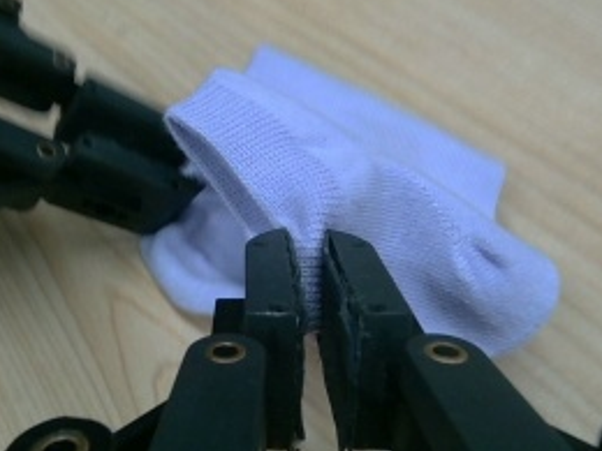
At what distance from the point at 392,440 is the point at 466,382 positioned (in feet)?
0.07

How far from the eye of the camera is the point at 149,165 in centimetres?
14.0

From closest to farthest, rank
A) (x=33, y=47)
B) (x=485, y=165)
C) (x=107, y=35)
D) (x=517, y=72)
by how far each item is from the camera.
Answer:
(x=33, y=47), (x=485, y=165), (x=517, y=72), (x=107, y=35)

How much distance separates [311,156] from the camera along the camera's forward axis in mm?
100

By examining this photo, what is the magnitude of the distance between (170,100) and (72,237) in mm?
67

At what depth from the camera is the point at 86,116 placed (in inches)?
5.43

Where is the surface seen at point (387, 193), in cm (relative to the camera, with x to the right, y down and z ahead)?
(1.8, -0.7, 10.7)

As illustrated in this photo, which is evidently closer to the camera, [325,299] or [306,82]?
[325,299]

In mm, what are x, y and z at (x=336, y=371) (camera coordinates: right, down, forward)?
(6, 24, 83)

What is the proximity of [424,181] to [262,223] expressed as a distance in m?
0.04

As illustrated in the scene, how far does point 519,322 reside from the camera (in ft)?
0.35

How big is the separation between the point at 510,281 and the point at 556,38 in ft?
0.45

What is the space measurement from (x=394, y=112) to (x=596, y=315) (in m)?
0.08

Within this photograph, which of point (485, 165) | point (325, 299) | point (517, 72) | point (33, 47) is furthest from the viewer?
point (517, 72)

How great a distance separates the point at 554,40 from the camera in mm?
199

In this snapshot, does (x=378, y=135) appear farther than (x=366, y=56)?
No

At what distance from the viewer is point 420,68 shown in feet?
0.64

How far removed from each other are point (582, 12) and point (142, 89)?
17.5cm

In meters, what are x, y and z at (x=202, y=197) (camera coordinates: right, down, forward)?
(-0.028, -0.008, 0.141)

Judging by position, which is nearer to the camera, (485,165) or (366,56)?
(485,165)

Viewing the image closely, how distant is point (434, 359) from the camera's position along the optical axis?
6.7 centimetres

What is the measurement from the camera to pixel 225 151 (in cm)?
10.1

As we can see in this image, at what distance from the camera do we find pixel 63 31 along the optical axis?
0.736 feet
